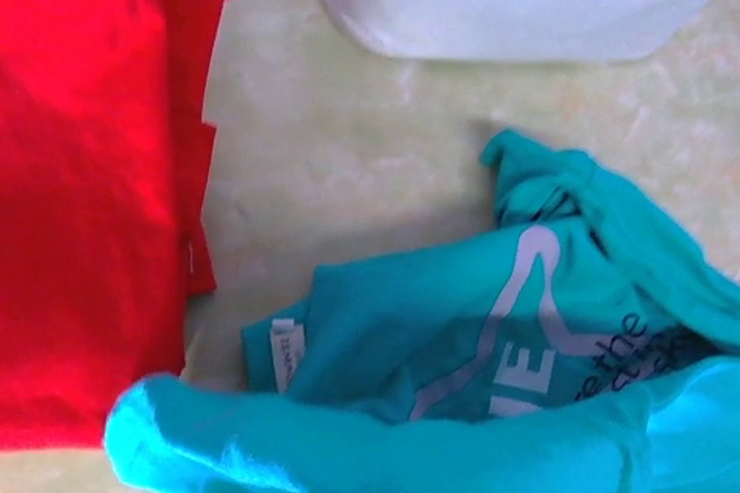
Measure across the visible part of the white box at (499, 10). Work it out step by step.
Real size ≈ 20.2 cm
Opposite edges: (328, 10), (698, 10)
Size in the image = 698 - 328 = 370 px
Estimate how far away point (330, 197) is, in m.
0.321
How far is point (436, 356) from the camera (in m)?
0.299
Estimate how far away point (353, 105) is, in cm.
33.3
